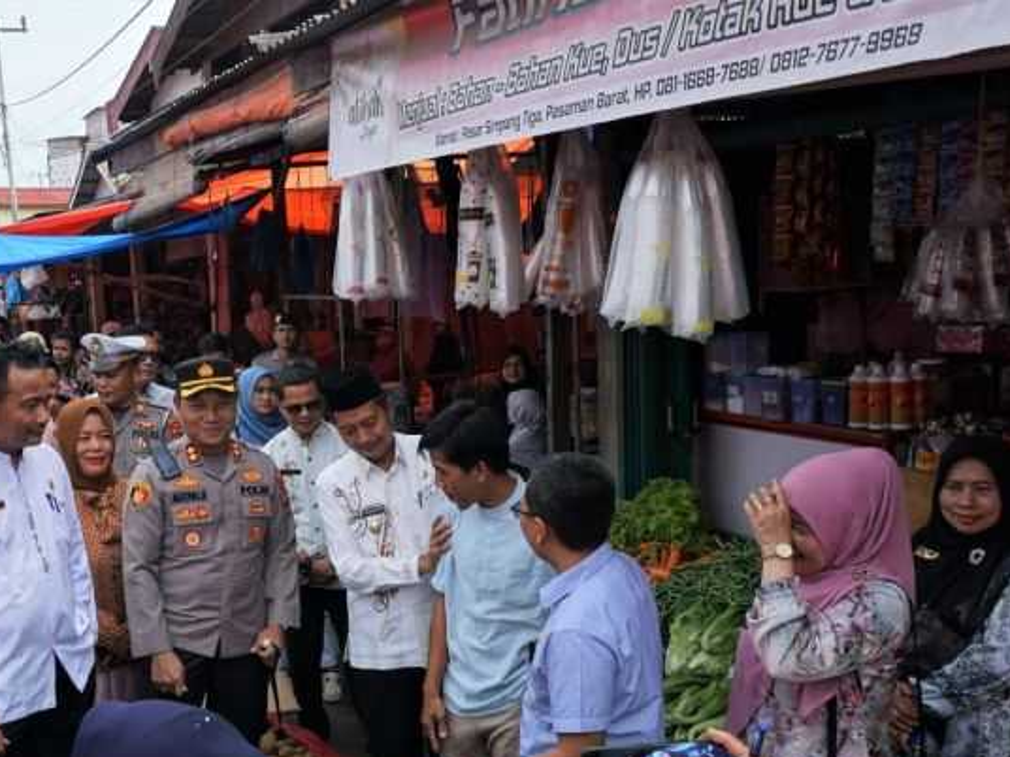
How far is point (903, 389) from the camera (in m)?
4.691
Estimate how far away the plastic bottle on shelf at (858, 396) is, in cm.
479.1
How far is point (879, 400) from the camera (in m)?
4.723
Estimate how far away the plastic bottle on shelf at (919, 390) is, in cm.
469.5
